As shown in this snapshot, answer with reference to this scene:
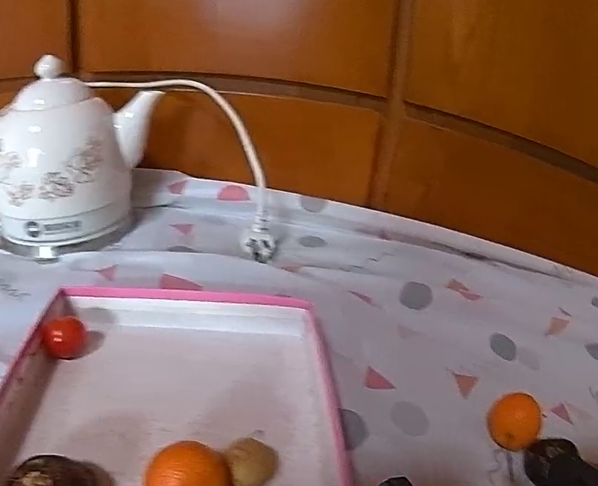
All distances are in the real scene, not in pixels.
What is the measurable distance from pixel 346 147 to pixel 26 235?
1.209 feet

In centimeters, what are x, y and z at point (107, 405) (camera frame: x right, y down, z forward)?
(-11.4, 9.7, 24.6)

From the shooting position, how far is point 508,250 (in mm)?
545

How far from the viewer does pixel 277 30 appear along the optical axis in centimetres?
48.7

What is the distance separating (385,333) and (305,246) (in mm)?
151

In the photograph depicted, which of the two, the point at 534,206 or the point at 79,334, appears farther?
the point at 534,206

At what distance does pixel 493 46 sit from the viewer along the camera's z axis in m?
0.471

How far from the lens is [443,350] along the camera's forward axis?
376 millimetres

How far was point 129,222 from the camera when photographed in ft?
1.572

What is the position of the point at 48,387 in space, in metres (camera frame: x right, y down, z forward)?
(-0.158, 0.089, 0.248)

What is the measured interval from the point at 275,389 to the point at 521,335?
0.277 metres

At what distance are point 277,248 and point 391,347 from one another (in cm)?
17.2

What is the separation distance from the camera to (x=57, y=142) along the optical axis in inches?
14.73

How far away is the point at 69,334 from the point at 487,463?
29.8 centimetres

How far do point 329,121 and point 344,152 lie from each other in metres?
0.040

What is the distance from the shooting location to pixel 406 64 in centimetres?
49.6

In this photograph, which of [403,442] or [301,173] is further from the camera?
[301,173]

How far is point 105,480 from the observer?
198mm

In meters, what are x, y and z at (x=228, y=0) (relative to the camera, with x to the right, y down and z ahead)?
(-0.061, -0.283, 0.473)

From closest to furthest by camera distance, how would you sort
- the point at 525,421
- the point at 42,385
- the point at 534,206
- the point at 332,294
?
the point at 42,385, the point at 525,421, the point at 332,294, the point at 534,206

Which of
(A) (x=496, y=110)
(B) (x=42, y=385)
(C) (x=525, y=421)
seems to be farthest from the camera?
(A) (x=496, y=110)

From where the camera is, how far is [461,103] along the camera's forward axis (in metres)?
0.507
